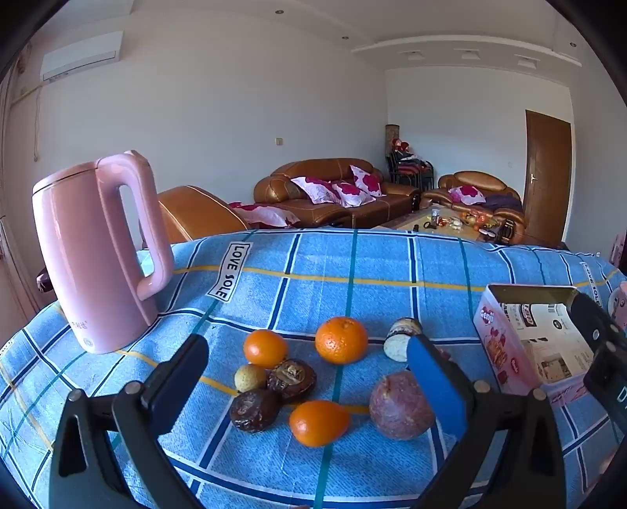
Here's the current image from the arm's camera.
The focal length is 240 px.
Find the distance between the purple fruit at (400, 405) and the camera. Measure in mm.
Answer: 118 millimetres
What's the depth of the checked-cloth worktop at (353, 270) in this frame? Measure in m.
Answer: 0.289 metres
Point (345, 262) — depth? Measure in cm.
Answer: 29.6 centimetres
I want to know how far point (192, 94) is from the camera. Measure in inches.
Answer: 62.3 inches
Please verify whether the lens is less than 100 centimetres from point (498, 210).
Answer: no
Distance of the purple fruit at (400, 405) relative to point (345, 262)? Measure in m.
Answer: 0.199 metres
